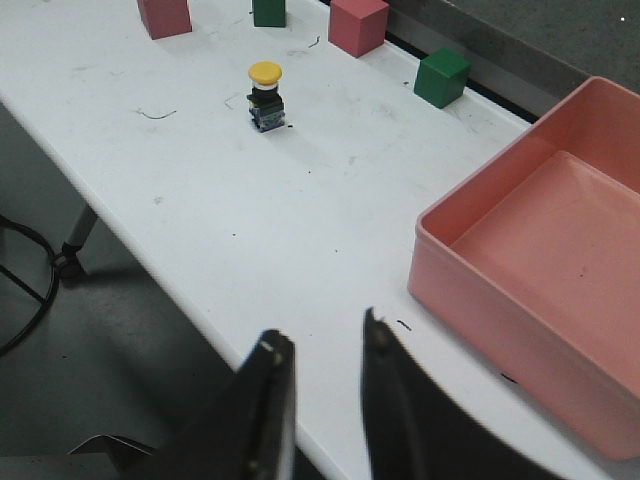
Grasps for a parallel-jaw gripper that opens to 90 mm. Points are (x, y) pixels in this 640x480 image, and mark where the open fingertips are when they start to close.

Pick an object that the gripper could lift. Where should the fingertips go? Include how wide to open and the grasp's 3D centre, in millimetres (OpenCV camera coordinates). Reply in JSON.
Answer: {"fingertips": [[241, 93], [291, 93]], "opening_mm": 59, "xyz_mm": [-60, -160, 585]}

